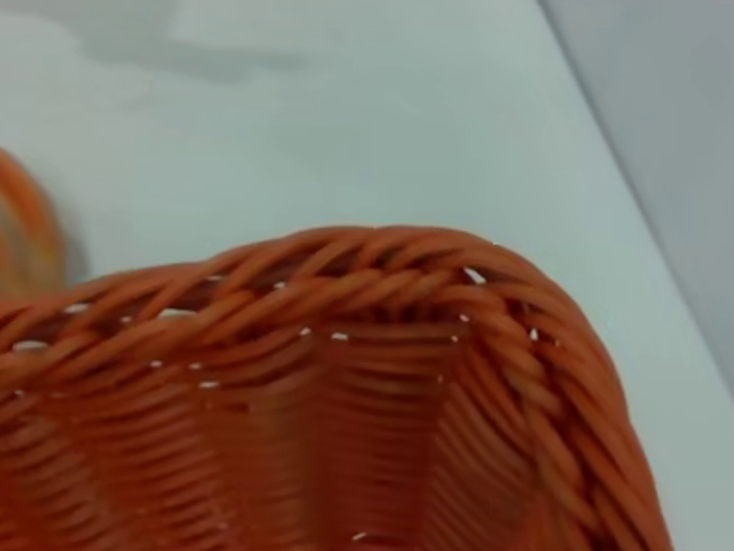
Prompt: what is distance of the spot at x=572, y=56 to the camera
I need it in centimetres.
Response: 48.4 centimetres from the camera.

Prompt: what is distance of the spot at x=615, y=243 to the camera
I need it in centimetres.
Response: 43.5 centimetres from the camera.

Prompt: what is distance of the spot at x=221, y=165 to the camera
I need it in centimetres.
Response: 42.4 centimetres from the camera.

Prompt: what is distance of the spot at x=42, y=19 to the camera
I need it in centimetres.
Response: 45.2 centimetres from the camera.

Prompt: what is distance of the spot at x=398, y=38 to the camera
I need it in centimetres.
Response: 48.8 centimetres from the camera.

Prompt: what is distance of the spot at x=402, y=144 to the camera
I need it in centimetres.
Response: 45.1 centimetres from the camera.

